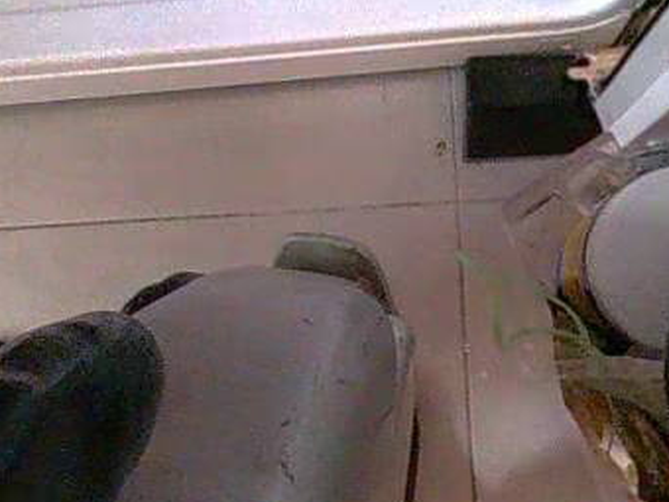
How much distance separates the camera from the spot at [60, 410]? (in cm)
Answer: About 7.7 centimetres.
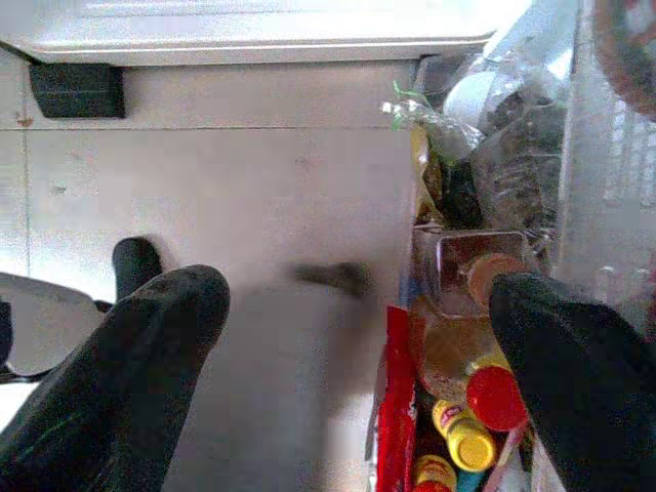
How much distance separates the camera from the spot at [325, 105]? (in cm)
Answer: About 63.7 centimetres.
